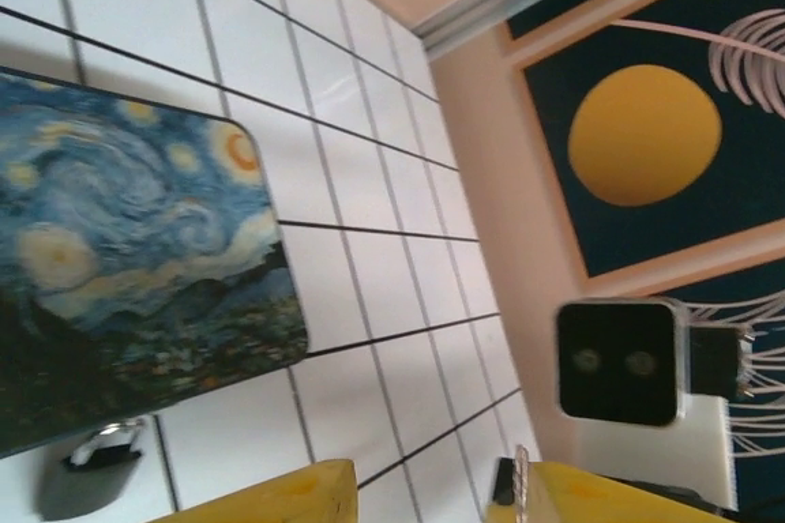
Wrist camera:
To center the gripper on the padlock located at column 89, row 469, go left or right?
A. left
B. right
A.
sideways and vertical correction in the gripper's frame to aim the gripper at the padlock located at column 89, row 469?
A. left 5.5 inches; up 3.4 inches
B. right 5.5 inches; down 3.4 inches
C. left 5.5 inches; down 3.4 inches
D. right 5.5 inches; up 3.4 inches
C.
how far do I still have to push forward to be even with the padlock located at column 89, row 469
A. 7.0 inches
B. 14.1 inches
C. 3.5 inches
C.
